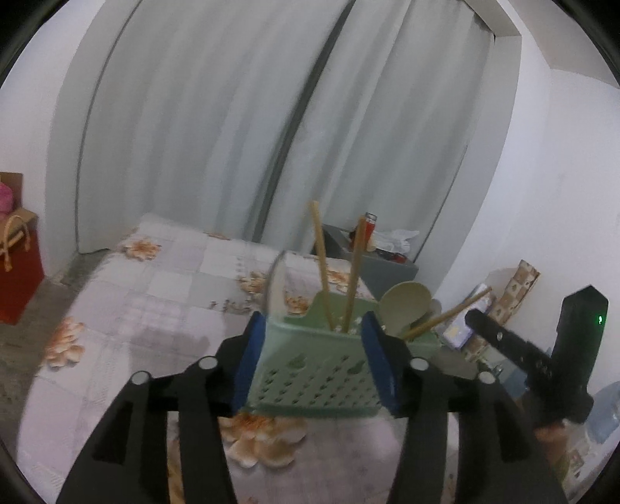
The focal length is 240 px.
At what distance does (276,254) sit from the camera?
0.601 metres

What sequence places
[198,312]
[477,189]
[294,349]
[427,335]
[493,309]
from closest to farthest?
1. [294,349]
2. [427,335]
3. [198,312]
4. [477,189]
5. [493,309]

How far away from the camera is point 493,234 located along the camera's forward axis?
118.7 centimetres

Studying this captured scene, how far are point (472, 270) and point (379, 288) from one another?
0.693 m

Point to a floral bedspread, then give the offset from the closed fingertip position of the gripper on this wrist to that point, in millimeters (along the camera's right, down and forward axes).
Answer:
(155, 295), offset (-238, 17, 179)

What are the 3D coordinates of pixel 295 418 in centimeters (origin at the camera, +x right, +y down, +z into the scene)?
(-1.7, 18.0, 23.2)

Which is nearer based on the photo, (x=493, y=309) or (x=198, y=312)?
(x=198, y=312)

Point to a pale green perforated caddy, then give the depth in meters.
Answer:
(314, 376), 0.201 meters

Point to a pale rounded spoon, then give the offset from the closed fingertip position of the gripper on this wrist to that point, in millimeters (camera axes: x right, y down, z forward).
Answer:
[405,302], offset (96, 7, 95)

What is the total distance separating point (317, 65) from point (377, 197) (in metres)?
0.802

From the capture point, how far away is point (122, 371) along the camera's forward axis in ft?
0.600

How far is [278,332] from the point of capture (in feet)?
0.546

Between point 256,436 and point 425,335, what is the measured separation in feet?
0.684

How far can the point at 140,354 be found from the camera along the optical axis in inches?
8.49

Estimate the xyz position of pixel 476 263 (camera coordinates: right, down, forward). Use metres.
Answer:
(1.082, 0.012, 1.279)

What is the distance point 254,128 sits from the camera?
84.5 centimetres

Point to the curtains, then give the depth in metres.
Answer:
(233, 136), 0.824 metres

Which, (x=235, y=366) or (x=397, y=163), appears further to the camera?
(x=397, y=163)

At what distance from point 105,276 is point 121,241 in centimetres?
13.4

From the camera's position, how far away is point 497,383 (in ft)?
0.200

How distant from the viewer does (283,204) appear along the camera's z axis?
0.975 metres

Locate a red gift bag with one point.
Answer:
(19, 279)
